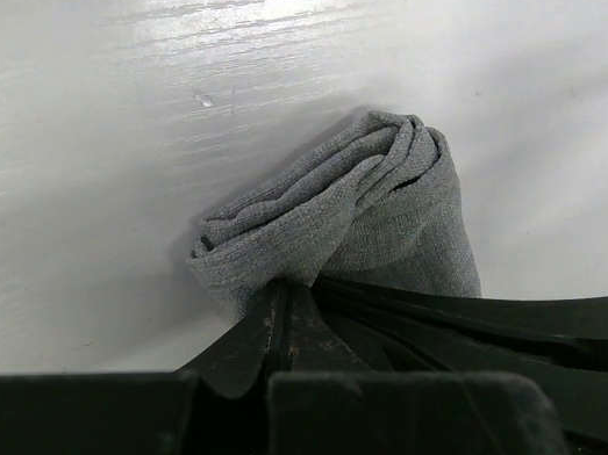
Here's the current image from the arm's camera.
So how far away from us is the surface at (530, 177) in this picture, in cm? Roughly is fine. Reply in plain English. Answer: Somewhere near 21 cm.
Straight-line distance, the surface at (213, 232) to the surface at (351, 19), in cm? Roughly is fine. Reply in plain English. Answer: Approximately 8 cm.
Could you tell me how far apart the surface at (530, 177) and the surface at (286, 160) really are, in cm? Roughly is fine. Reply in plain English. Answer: Somewhere around 13 cm.
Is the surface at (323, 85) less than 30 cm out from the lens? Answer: Yes.
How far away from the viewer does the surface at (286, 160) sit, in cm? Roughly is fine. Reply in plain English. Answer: Somewhere near 15 cm.
